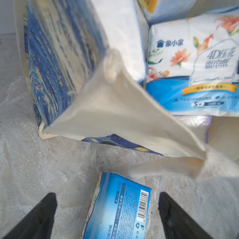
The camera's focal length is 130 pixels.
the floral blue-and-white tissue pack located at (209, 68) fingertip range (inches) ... 5.6
